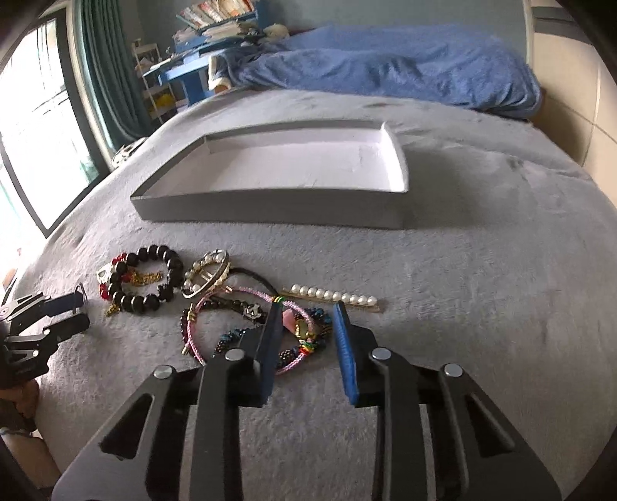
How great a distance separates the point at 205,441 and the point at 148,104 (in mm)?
2371

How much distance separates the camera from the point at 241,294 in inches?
6.29

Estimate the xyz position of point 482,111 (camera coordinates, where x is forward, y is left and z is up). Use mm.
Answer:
(529, -607, 485)

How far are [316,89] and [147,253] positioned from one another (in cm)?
86.3

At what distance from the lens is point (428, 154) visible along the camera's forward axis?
0.28 m

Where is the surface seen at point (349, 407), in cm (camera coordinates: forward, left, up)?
(10.1, -2.3, -7.9)

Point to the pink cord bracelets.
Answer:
(231, 299)

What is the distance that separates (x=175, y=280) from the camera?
16.7 centimetres

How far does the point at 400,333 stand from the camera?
0.413 feet

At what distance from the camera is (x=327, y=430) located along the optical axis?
94 mm

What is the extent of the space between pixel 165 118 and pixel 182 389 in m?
2.36

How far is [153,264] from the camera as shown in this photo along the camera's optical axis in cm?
19.3

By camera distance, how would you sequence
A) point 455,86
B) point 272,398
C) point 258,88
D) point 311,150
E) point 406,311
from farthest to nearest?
point 258,88
point 455,86
point 311,150
point 406,311
point 272,398

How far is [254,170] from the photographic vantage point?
28.5 cm

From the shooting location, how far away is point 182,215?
0.22m

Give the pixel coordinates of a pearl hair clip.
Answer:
(334, 296)

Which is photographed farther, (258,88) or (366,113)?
(258,88)

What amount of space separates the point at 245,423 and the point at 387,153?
29.6 centimetres

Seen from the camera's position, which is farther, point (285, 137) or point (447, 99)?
point (447, 99)

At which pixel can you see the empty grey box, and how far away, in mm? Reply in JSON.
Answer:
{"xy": [270, 208], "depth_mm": 192}
